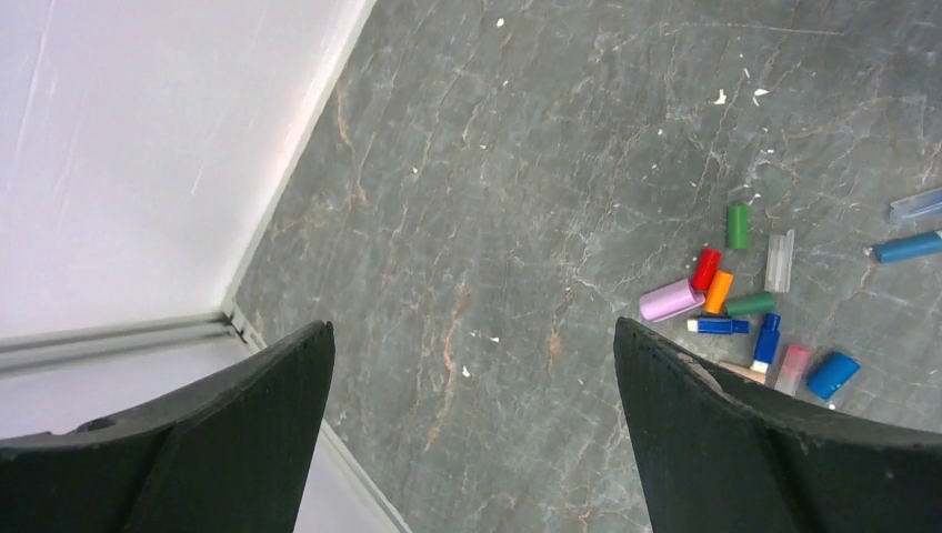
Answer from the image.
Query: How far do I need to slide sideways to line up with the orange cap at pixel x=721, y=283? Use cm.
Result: Right: 17.8 centimetres
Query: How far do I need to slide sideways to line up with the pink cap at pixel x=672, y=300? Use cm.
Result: Right: 14.5 centimetres
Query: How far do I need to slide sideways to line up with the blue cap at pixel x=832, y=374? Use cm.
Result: Right: 23.3 centimetres
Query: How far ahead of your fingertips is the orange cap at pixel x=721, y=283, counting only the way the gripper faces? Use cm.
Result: 12.8 centimetres
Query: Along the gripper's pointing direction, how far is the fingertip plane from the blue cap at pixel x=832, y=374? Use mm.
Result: 61 millimetres
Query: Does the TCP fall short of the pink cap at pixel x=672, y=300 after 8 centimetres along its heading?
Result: Yep
